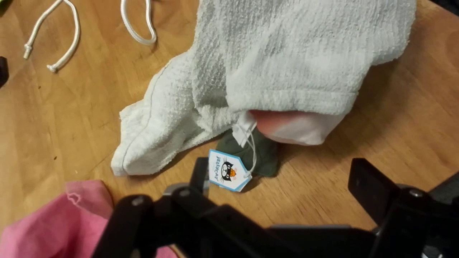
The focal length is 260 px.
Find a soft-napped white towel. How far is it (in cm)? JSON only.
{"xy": [282, 54], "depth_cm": 18.5}
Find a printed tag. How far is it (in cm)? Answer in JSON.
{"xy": [228, 171], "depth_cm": 24.7}
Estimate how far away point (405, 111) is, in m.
0.212
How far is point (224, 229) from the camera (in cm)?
8.5
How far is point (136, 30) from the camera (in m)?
0.393
